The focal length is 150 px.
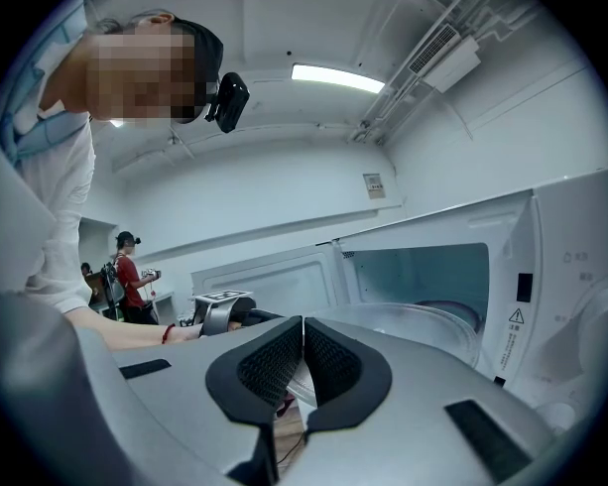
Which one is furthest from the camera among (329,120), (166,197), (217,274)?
(329,120)

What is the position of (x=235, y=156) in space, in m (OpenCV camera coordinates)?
(-1.203, -1.532, 2.313)

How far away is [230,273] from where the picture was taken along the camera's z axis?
0.967ft

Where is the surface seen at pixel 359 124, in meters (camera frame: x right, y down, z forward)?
(1.055, -2.243, 2.335)

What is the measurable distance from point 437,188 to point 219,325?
134.00 inches

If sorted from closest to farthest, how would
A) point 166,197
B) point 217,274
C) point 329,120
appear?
point 217,274, point 166,197, point 329,120

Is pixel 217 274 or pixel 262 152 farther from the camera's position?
pixel 262 152

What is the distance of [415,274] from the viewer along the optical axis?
1.275 feet

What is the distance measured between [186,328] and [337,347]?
0.162m

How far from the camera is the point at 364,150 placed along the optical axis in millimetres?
2932

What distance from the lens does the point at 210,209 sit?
218.4 centimetres

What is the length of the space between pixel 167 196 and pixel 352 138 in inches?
149.06

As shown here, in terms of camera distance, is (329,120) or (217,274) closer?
(217,274)

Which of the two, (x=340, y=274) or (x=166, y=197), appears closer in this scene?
(x=340, y=274)

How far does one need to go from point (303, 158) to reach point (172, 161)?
2.421m

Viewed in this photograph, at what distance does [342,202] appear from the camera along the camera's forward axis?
271.6cm

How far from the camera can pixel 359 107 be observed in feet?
7.112

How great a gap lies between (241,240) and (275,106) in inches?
88.77

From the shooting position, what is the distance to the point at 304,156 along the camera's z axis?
259.7 centimetres

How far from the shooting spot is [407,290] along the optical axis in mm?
382

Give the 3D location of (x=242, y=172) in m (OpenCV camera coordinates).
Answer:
(-1.045, -1.210, 2.330)

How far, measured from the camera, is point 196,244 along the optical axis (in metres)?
2.139

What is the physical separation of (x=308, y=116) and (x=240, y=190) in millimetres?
1817
